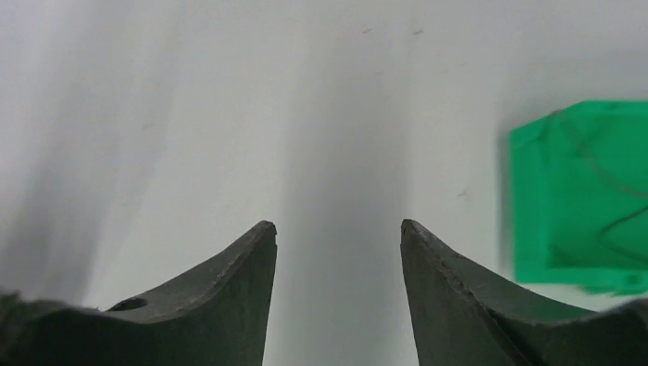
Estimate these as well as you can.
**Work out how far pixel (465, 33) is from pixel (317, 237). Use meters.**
0.24

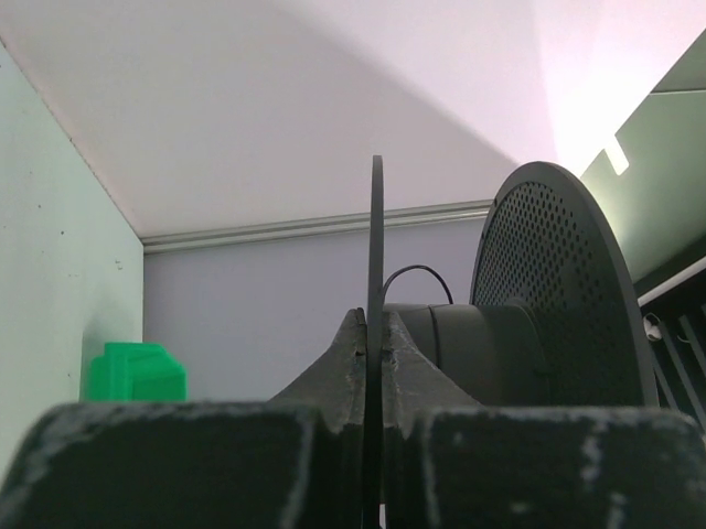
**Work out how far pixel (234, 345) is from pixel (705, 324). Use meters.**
2.22

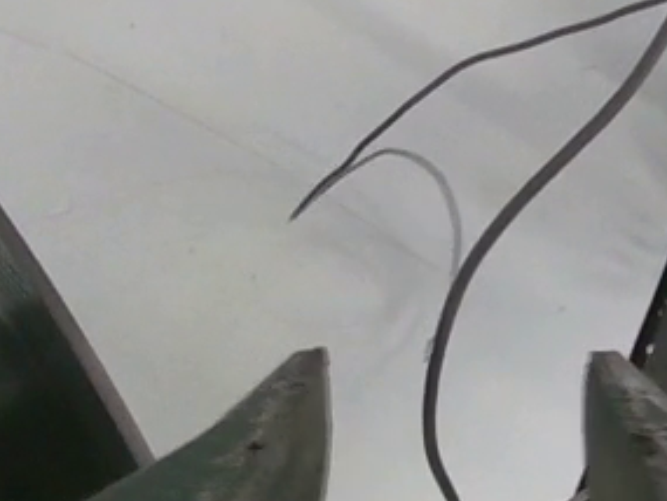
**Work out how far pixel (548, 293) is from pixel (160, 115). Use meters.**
0.19

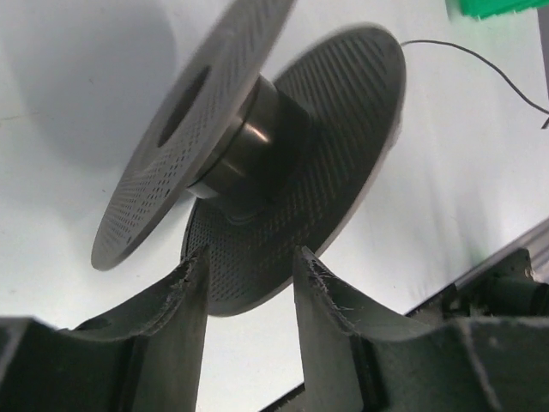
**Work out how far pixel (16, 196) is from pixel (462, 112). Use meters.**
0.51

